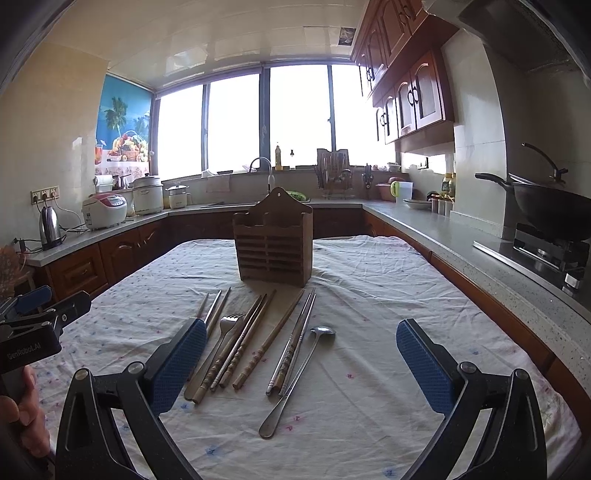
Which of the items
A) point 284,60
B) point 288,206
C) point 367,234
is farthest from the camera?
point 284,60

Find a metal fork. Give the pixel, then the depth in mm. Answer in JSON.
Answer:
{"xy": [218, 343], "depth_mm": 254}

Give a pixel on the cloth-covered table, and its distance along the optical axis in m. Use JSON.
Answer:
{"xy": [388, 295], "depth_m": 0.358}

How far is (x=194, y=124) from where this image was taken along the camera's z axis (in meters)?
1.922

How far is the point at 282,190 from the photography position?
43.7cm

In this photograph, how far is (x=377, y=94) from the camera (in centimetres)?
136.4

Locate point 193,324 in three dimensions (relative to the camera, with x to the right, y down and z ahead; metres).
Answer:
(-0.050, 0.034, 0.095)

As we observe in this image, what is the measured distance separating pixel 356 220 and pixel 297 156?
0.983 m

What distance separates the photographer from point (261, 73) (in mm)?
1719

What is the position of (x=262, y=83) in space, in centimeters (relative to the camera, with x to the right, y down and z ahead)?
(-37.1, -165.9, 175.8)

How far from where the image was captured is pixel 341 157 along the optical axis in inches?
63.74

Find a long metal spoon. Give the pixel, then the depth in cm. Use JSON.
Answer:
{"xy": [295, 376], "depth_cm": 20.8}

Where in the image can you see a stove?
(548, 251)

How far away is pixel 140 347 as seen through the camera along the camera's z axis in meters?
0.228

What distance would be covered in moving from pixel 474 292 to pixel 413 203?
0.912 m

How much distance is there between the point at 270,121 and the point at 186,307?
205.9 centimetres

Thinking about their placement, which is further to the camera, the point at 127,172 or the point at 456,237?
the point at 127,172

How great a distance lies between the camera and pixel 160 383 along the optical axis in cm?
6.0

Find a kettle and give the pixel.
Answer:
[50,227]

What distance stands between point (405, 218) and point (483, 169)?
37.2 cm

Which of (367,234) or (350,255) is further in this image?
(367,234)

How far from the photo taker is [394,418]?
146 millimetres

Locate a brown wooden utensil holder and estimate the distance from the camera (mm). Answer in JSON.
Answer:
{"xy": [274, 242], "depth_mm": 401}
